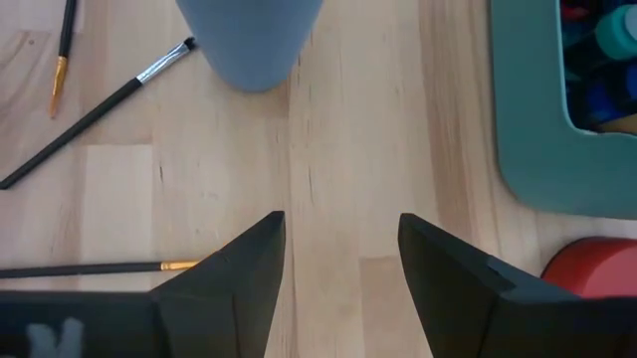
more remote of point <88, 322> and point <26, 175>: Point <26, 175>.
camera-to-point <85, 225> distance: 20.1cm.
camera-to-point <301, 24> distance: 15.4cm.
